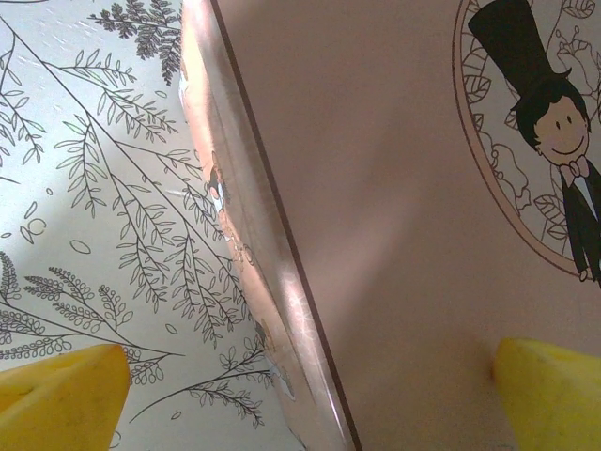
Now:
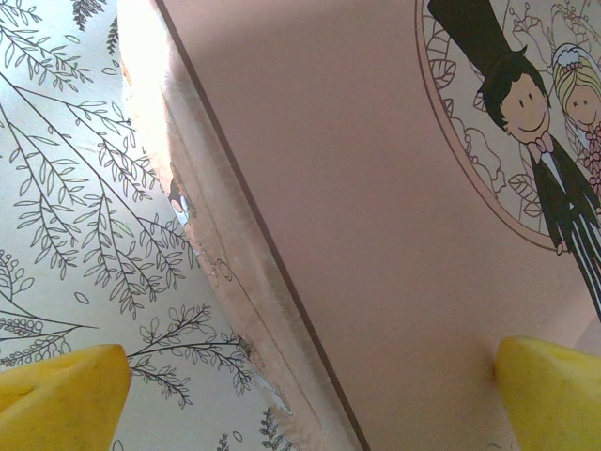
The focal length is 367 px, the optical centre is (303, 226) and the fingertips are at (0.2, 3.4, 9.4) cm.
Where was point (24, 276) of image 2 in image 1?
[125, 310]
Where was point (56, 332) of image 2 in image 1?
[151, 358]
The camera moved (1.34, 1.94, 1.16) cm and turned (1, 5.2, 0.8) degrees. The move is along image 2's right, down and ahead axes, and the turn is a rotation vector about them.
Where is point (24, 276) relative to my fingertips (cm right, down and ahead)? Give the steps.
Match in image 1: (125, 310)
Lens distortion: small
With the camera's turn undone = (125, 310) rotated by (-1, -5.2, -0.8) degrees = (82, 324)
Shift in x = 82 - 24 = 58 px
Pixels from centre = 82 - 303 = -221 px
Depth = (focal length * move right - pixels from centre * move ahead) / shift = (367 * 1.34 - (-221) * 1.16) / 58 = (491.78 - (-256.36)) / 58 = 748.14 / 58 = 12.9 cm
Right of the camera = (x - centre x) * depth / focal length = (24 - 303) * 12.9 / 367 = -9.8 cm
Down from the camera = (y - centre y) * depth / focal length = (276 - 226) * 12.9 / 367 = 1.8 cm
From the fingertips = (right, down, depth) - fingertips = (-9.8, 1.8, 12.9) - (0.2, 3.4, 9.4) = (-10.0, -1.6, 3.5) cm
Is that point where the fingertips would close? no
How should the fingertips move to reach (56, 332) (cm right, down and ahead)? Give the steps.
Match in image 1: (151, 358)
Lens distortion: small
With the camera's turn undone = (151, 358) rotated by (-1, -5.2, -0.8) degrees = (111, 374)
Shift in x = 111 - 56 = 55 px
Pixels from centre = 111 - 303 = -192 px
Depth = (focal length * move right - pixels from centre * move ahead) / shift = (367 * 1.34 - (-192) * 1.16) / 55 = (491.78 - (-222.72)) / 55 = 714.5 / 55 = 13.0 cm
Right of the camera ~ -8.9 cm
Down from the camera ~ 3.8 cm
From the fingertips = (right, down, depth) - fingertips = (-8.9, 3.8, 13.0) - (0.2, 3.4, 9.4) = (-9.1, 0.4, 3.6) cm
Is that point where the fingertips would close? no
